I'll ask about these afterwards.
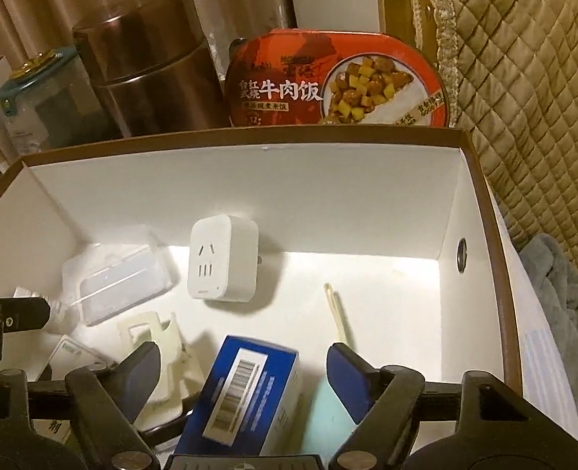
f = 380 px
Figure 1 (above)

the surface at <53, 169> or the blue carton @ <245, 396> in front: The blue carton @ <245, 396>.
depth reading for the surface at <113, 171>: 26.1 cm.
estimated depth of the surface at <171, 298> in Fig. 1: 28.9 cm.
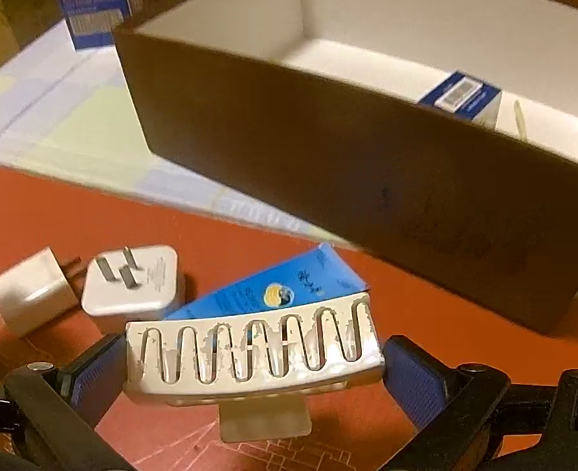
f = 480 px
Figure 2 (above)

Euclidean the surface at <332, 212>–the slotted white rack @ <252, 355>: 18.3 cm.
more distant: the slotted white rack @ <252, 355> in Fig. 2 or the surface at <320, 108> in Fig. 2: The surface at <320, 108> in Fig. 2.
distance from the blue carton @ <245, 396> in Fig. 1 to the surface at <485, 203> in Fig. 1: 14.7 cm.
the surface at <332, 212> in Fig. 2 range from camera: 30.2 cm.
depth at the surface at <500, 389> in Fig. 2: 8.5 cm.
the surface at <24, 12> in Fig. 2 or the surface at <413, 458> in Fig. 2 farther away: The surface at <24, 12> in Fig. 2.
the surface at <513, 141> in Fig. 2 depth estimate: 18.9 cm.
